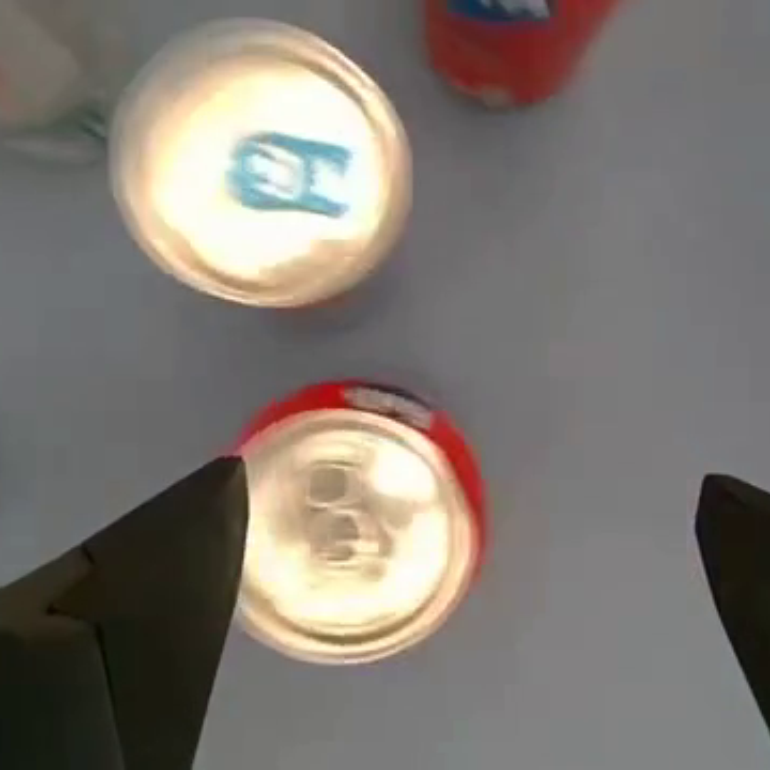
Operator: Q: in the end effector's frame, how should the end effector translate to align with the red can seen at column 505, row 43? Don't use digits.
Robot: Fifteen millimetres to the right, eighty-one millimetres up
Operator: How far the fingers are from the silver-topped can seen at column 257, row 146? Don't use digits.
Robot: Eighty-three millimetres
Operator: Need depth of the red can seen at column 505, row 43 from the camera. Don't use digits.
Robot: Two hundred thirteen millimetres
